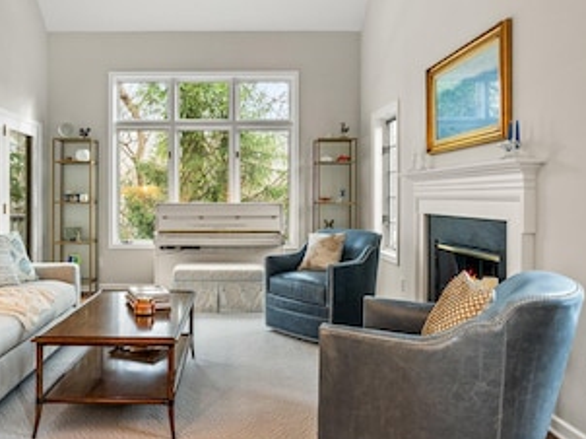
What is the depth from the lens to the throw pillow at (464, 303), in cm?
233.7
